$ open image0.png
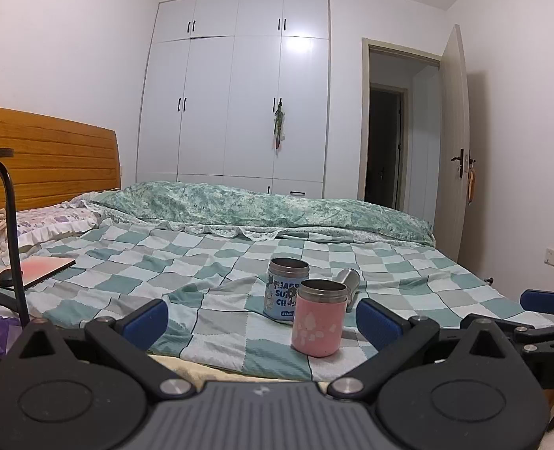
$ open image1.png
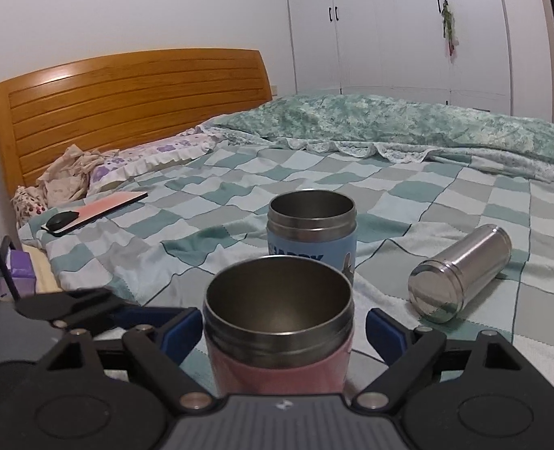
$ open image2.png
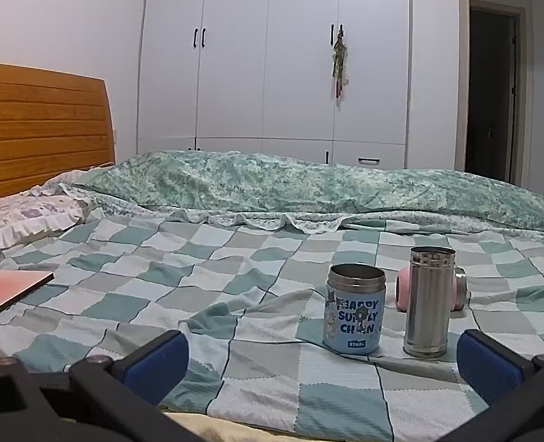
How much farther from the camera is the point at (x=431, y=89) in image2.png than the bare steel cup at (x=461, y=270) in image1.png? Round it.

199 cm

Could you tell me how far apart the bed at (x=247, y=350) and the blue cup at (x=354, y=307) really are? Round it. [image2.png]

about 15 cm

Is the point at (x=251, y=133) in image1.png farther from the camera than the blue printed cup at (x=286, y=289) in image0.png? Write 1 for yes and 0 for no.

1

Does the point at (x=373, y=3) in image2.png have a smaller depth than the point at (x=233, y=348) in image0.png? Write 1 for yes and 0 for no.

0

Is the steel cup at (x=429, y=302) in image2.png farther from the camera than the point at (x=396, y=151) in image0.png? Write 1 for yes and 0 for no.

0

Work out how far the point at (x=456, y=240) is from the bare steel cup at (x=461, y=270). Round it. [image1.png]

about 16 cm

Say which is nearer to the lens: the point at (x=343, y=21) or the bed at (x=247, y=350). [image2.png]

the bed at (x=247, y=350)

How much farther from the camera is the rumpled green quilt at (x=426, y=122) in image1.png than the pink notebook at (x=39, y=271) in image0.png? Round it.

27 cm

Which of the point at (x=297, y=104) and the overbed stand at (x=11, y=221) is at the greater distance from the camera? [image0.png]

the point at (x=297, y=104)

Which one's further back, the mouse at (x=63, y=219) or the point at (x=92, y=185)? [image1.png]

the point at (x=92, y=185)

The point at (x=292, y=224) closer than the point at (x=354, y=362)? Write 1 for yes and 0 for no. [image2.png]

0

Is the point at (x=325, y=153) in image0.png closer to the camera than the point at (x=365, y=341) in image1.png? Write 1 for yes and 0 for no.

0

